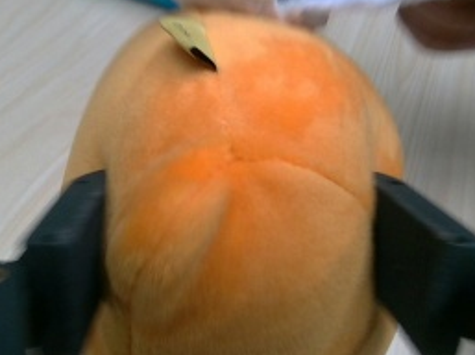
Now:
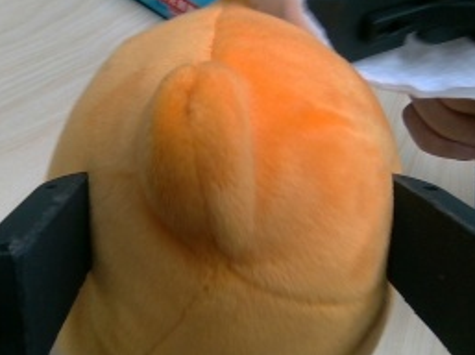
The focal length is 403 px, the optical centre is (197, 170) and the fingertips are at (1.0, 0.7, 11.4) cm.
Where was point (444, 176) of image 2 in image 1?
[465, 86]
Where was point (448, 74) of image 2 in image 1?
out of view
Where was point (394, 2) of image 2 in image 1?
out of view
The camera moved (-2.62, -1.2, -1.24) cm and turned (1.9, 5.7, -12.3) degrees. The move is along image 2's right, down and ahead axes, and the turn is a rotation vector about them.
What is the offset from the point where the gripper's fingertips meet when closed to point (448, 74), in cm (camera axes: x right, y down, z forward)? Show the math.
Match in image 1: out of view, so can't triangulate
Depth ~ 12.4 cm
Right of the camera = (x - centre x) * depth / focal length = (448 - 197) * 12.4 / 403 = 7.7 cm
Down from the camera = (y - centre y) * depth / focal length = (74 - 170) * 12.4 / 403 = -3.0 cm
Offset = (right, down, depth) - fingertips = (7.7, -3.0, 12.4) - (1.0, 0.7, 11.4) = (6.7, -3.7, 1.0) cm
Would closing now pinch that exact spot? no
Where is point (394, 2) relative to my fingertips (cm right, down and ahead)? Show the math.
Match in image 1: out of view, so can't triangulate
Depth ~ 12.0 cm
Right of the camera = (x - centre x) * depth / focal length = (394 - 197) * 12.0 / 403 = 5.9 cm
Down from the camera = (y - centre y) * depth / focal length = (2 - 170) * 12.0 / 403 = -5.0 cm
Offset = (right, down, depth) - fingertips = (5.9, -5.0, 12.0) - (1.0, 0.7, 11.4) = (4.9, -5.7, 0.6) cm
Would closing now pinch that exact spot? no
